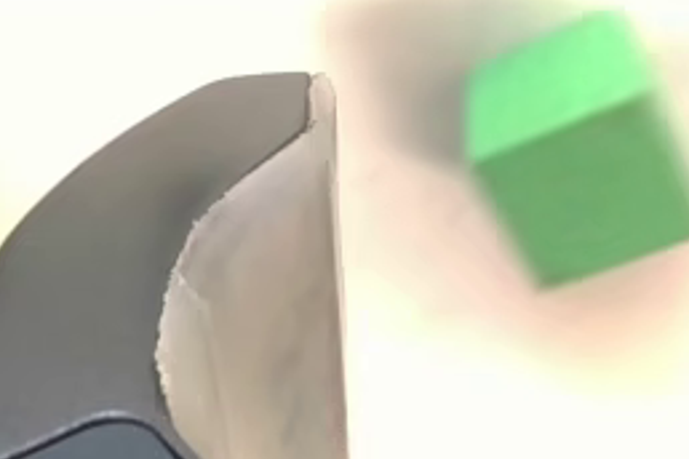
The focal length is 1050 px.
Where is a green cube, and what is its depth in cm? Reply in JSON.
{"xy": [578, 161], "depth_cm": 21.8}
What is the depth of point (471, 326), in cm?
30.3
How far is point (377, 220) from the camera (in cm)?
28.4
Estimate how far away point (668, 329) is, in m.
0.296
